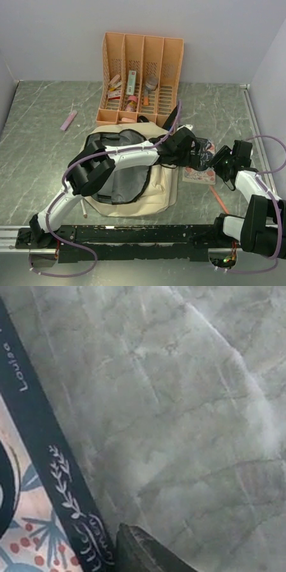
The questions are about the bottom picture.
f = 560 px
Question: In three-dimensional space, how far apart are pixel (81,360) and pixel (158,534)? Tell me briefly.
Answer: I'd say 51 mm.

Question: In the actual world, pixel (83,395) is how far from pixel (264,382)? Tell me briefly.
Answer: Roughly 45 mm in a straight line.

Question: Estimate how far from the lens pixel (264,382) is. Tell me briefly.
Answer: Pixel (264,382) sits about 135 mm away.

Question: Depth reading at pixel (222,330)? Tell me briefly.
Answer: 135 mm.

Question: How far from pixel (72,526) is pixel (222,330)? Tell me briefly.
Answer: Roughly 59 mm in a straight line.

Question: I'd like the distance from the camera to pixel (158,534). Tell me briefly.
Answer: Pixel (158,534) sits about 151 mm away.

